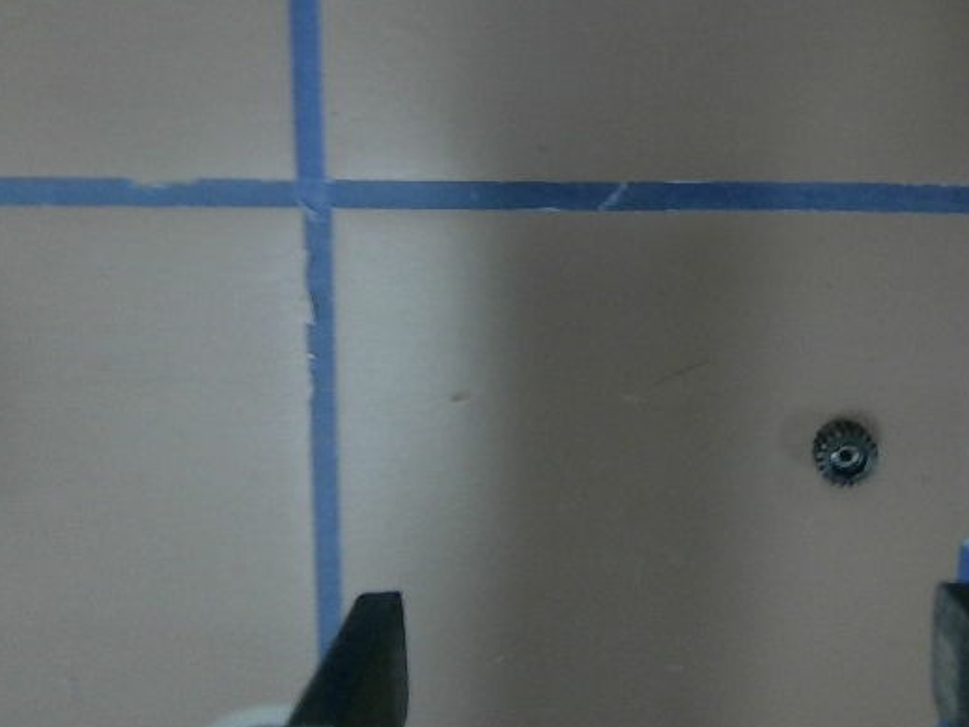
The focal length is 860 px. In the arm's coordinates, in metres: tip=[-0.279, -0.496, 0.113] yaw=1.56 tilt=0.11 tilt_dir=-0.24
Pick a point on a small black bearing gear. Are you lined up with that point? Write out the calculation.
Small black bearing gear: at (844, 451)
Spot straight below the gripper: (643, 394)
Offset right in the picture ≈ 0.066 m
Offset up in the picture ≈ -0.020 m
Picture right, in the arm's axes = (cos(yaw), sin(yaw)) = (cos(1.56), sin(1.56)) = (0.011, 1.000)
Picture up, in the arm's axes = (-sin(yaw), cos(yaw)) = (-1.000, 0.011)
Move = offset right · picture right + offset up · picture up = 0.066 · (0.011, 1.000) + (-0.020) · (-1.000, 0.011) = (0.021, 0.066) m
Target = tip + move = (-0.279, -0.496) + (0.021, 0.066) = (-0.258, -0.430) m
Length of the move = √(0.021² + 0.066²) = 0.069 m
Lined up (within 0.02 m)? 0.069 ≥ 0.02, so no
